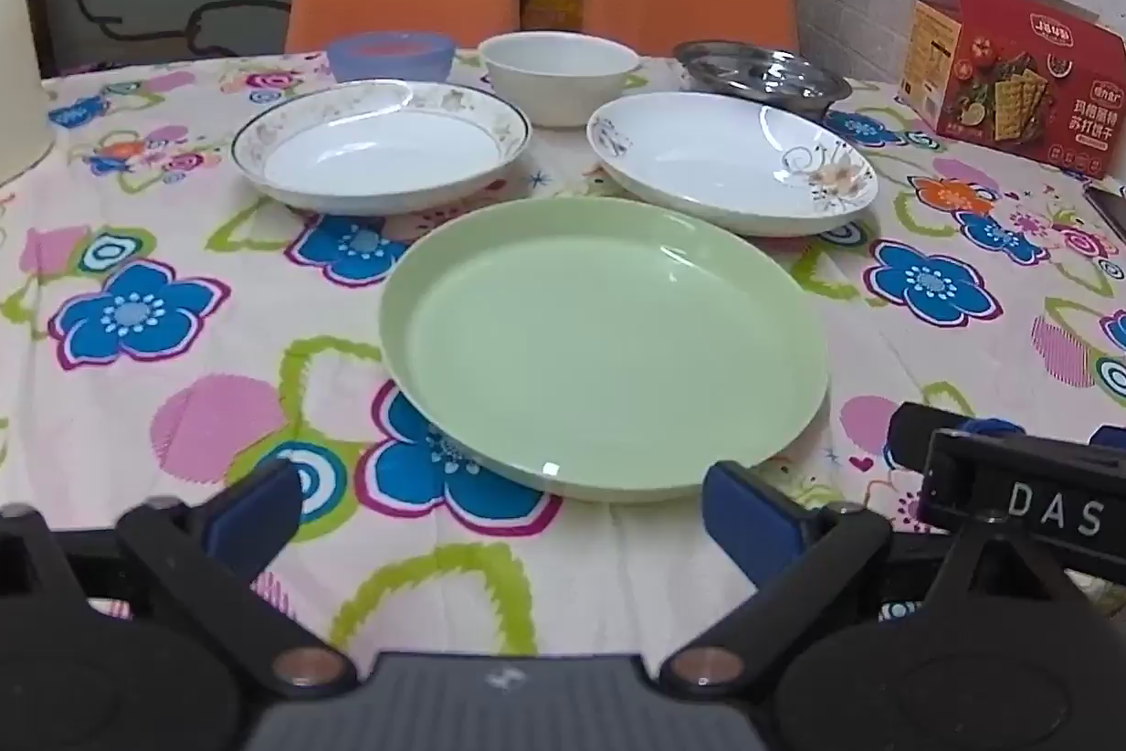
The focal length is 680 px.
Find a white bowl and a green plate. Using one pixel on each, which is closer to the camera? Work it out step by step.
White bowl: at (559, 80), depth ≈ 42.2 cm
Green plate: at (605, 348), depth ≈ 27.7 cm
Compare the depths: 27.7 < 42.2
Closer: green plate
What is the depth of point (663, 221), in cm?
32.8
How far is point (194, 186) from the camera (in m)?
0.38
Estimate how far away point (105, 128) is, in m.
0.47
